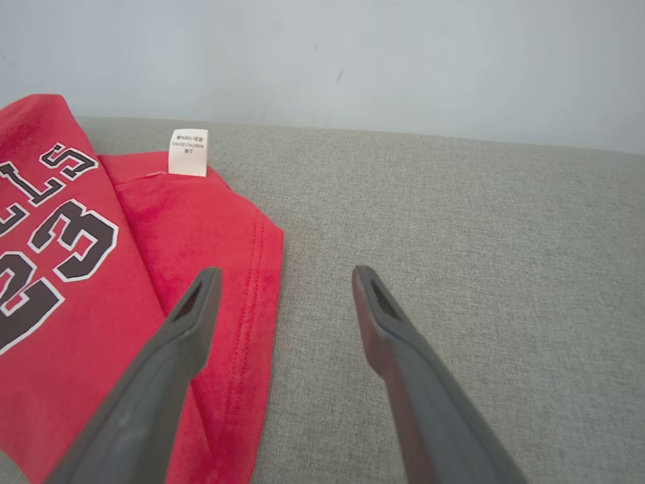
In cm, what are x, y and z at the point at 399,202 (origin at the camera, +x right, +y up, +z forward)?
(5.4, 2.8, 24.0)

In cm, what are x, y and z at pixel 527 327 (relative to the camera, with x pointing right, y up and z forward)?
(10.6, -4.5, 17.1)

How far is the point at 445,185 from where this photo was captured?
25.5 centimetres

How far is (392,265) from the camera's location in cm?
19.8

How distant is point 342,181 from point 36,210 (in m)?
0.214

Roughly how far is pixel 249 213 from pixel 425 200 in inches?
4.96

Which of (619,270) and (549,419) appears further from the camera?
(619,270)

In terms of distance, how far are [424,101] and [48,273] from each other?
1.433 ft

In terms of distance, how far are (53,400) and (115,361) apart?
3.1 centimetres

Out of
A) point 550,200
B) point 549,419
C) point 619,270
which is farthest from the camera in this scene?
point 550,200

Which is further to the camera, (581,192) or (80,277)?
(581,192)

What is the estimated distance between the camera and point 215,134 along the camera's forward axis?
329 mm

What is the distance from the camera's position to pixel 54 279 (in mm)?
167

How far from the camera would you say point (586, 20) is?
354mm

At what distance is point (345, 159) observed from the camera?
0.932 feet

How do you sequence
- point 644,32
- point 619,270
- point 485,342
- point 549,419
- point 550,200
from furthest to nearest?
point 644,32 → point 550,200 → point 619,270 → point 485,342 → point 549,419

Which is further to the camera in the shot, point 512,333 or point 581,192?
point 581,192

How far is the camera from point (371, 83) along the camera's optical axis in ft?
1.428

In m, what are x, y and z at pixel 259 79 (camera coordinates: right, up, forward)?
(-0.087, 0.222, 0.456)

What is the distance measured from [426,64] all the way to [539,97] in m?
0.140

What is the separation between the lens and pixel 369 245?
0.210 m

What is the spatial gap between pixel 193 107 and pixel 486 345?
50.7 centimetres

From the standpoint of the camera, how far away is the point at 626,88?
15.20 inches
